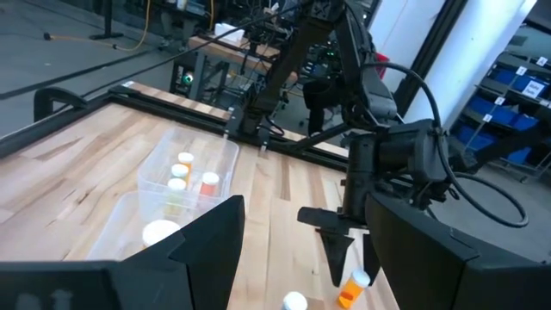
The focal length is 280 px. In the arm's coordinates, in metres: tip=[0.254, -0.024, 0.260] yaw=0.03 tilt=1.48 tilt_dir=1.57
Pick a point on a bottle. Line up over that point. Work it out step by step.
Bottle: pixel (358, 282)
Spot straight below the gripper: below the picture
Error right in the picture: about 0.186 m
Error up in the picture: about 0.188 m
Picture right, in the arm's axes = (cos(yaw), sin(yaw)) = (cos(0.03), sin(0.03)) = (1.000, 0.030)
Picture up, in the arm's axes = (-sin(yaw), cos(yaw)) = (-0.030, 1.000)
Move = error right * picture right + error up * picture up = 0.186 * (1.000, 0.030) + 0.188 * (-0.030, 1.000) = (0.180, 0.194) m
New position = tip + move = (0.254, -0.024) + (0.180, 0.194) = (0.434, 0.170) m
Length of the move = sqrt(0.180^2 + 0.194^2) = 0.265 m
Lined up before the move (within 0.02 m)? 0.265 >= 0.02, so no
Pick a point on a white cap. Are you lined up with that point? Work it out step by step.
White cap: pixel (159, 228)
Spot straight below the gripper: below the picture
Error right in the picture: about -0.093 m
Error up in the picture: about 0.176 m
Picture right, in the arm's axes = (cos(yaw), sin(yaw)) = (cos(0.03), sin(0.03)) = (1.000, 0.030)
Picture up, in the arm's axes = (-sin(yaw), cos(yaw)) = (-0.030, 1.000)
Move = error right * picture right + error up * picture up = -0.093 * (1.000, 0.030) + 0.176 * (-0.030, 1.000) = (-0.098, 0.173) m
New position = tip + move = (0.254, -0.024) + (-0.098, 0.173) = (0.156, 0.149) m
Length of the move = sqrt((-0.098)^2 + 0.173^2) = 0.199 m
Lined up (within 0.02 m)? 0.199 >= 0.02, so no
